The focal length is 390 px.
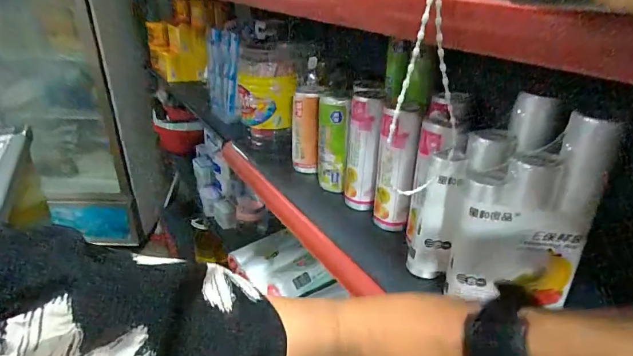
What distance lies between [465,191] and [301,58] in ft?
1.978

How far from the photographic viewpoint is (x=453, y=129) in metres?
0.504

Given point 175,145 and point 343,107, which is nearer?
point 343,107

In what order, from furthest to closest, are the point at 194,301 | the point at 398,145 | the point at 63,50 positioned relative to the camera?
the point at 63,50 → the point at 398,145 → the point at 194,301

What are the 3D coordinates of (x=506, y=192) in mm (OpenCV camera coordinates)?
(204, 16, 422)

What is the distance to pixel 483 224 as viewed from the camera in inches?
17.20

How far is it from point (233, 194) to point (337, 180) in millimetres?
775

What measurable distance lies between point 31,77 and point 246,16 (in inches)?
41.89

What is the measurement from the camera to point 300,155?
2.790 ft

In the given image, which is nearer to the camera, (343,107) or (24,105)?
(343,107)

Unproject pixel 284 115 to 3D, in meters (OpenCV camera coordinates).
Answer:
(-0.077, -0.148, 0.941)

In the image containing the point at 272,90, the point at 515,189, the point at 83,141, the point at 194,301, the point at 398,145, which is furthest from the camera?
the point at 83,141

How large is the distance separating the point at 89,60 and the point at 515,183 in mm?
1581

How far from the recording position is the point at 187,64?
60.49 inches

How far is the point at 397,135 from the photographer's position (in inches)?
23.23

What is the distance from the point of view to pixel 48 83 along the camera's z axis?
159.7 cm

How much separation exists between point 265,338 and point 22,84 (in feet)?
5.955

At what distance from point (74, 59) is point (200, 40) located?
0.519 metres

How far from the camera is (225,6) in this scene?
1.204 metres

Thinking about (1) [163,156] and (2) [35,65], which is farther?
(1) [163,156]

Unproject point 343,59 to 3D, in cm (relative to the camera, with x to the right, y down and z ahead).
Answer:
(5.9, -26.4, 87.8)

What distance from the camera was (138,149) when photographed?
1868 millimetres

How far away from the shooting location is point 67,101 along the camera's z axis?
1610 millimetres
